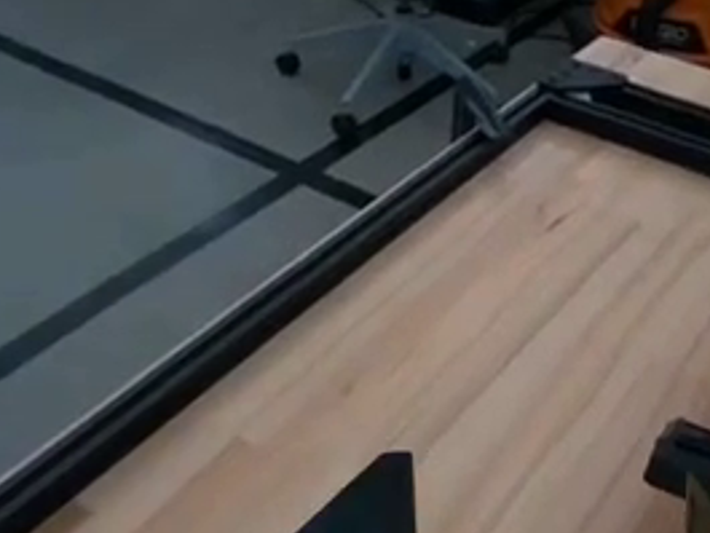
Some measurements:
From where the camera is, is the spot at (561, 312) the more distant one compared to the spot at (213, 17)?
Nope

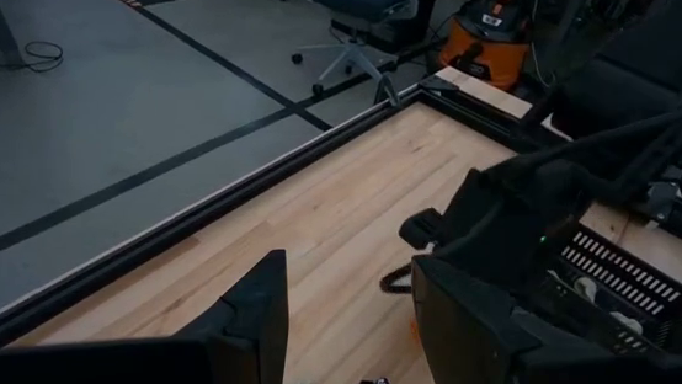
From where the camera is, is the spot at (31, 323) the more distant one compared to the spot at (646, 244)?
Nope

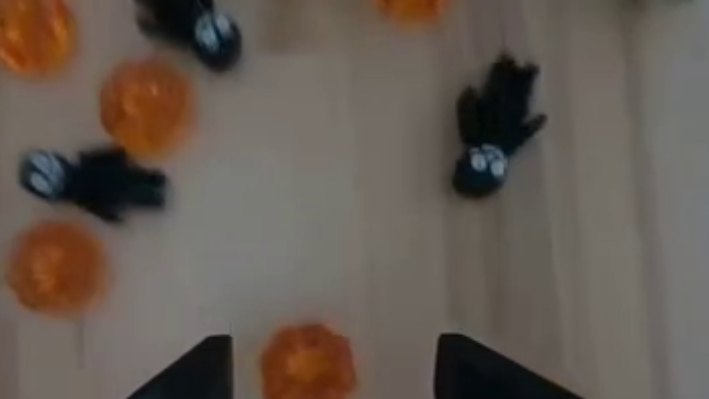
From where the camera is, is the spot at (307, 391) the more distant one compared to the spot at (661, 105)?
Nope

